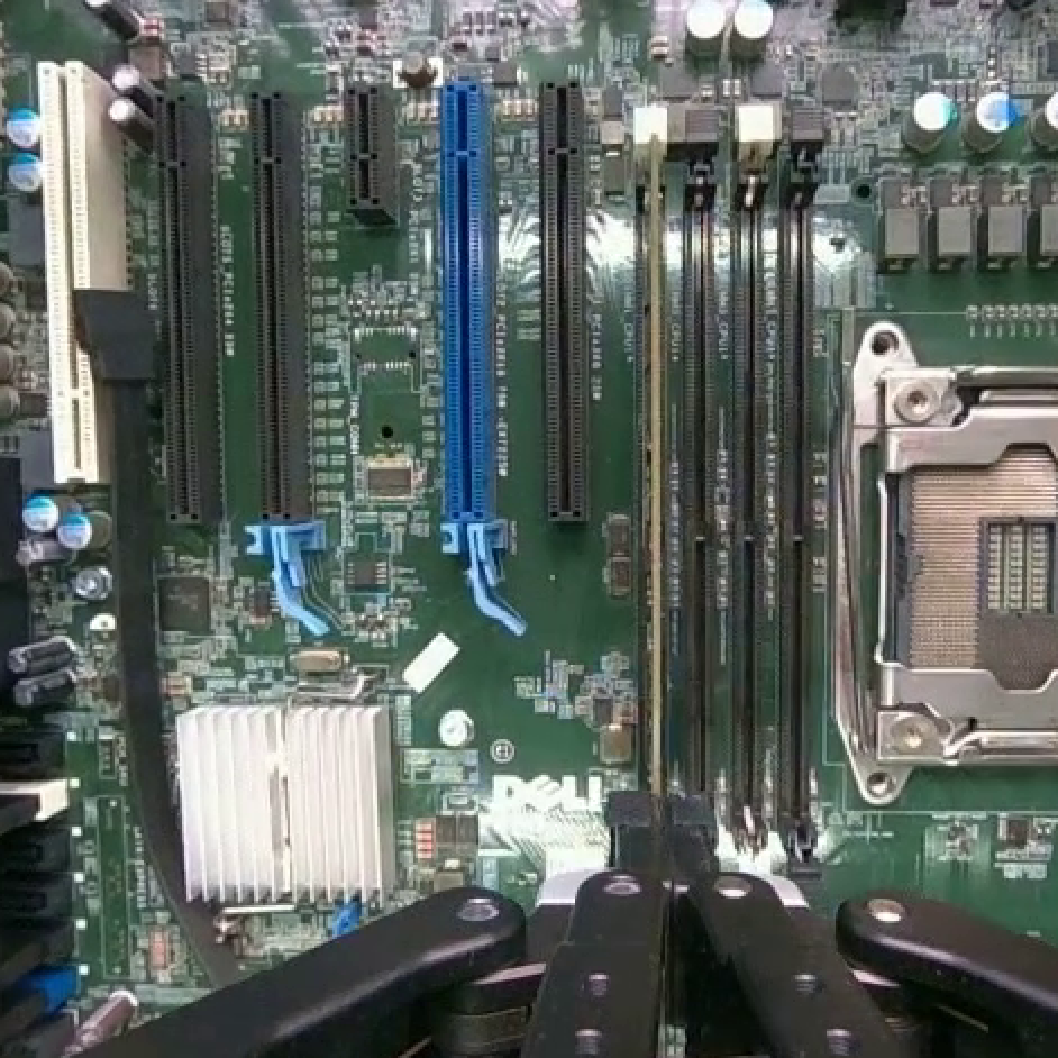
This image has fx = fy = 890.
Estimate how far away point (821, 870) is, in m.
0.191
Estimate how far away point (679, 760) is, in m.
0.192
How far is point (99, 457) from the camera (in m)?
0.184
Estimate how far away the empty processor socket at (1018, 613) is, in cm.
18.7
